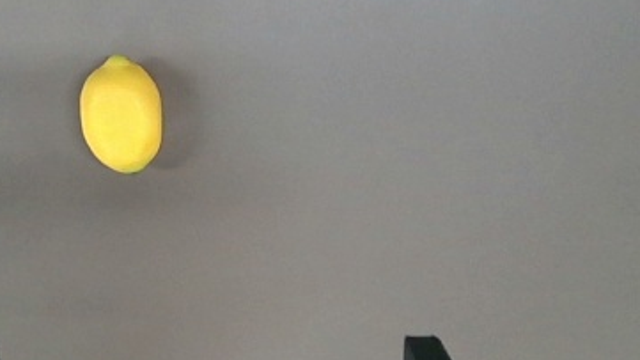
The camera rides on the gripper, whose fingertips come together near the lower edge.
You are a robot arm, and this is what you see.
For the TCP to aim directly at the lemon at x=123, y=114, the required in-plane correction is seventy-eight millimetres left and nine millimetres up.
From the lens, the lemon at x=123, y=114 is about five hundred twelve millimetres away.
